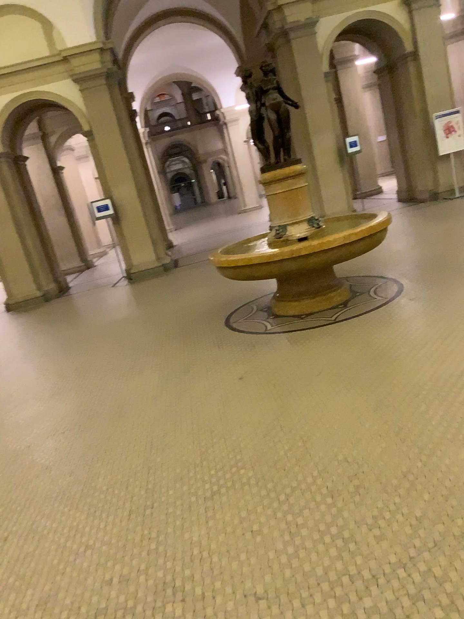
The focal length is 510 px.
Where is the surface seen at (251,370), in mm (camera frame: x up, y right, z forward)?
(-550, 168, 4199)

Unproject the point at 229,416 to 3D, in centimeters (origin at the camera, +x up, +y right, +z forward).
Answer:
(-77, -1, 347)

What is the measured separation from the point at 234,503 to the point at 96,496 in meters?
0.87

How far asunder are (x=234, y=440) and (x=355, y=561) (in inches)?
49.6

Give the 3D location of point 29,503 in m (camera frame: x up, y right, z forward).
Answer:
(-1.17, -1.18, 3.00)

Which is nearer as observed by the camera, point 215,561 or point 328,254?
point 215,561

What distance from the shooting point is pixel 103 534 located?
251cm

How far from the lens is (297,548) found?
2.09m

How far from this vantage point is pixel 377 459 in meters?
2.57

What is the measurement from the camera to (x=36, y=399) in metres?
4.73

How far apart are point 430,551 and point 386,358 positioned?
6.44ft

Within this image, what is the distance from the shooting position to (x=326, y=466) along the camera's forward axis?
2615 millimetres

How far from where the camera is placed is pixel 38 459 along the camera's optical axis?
3.55 meters

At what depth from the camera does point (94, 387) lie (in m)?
4.67

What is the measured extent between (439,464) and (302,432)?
835mm

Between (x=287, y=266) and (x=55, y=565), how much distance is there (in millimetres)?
3095

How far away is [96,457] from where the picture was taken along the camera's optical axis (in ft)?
11.0

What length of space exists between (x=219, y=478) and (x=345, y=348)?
1.83 meters

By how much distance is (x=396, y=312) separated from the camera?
4668 mm
